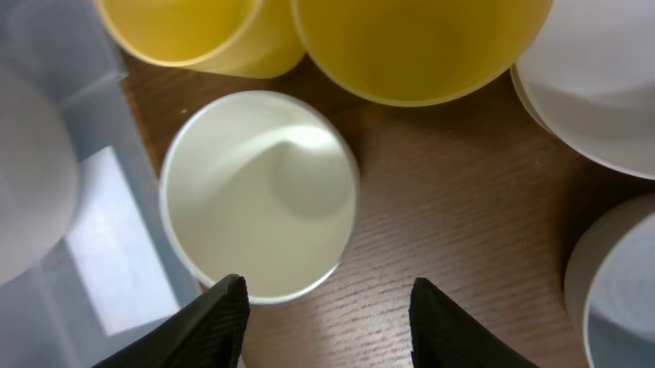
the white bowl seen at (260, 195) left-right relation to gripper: left
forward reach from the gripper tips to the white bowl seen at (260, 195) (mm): 95
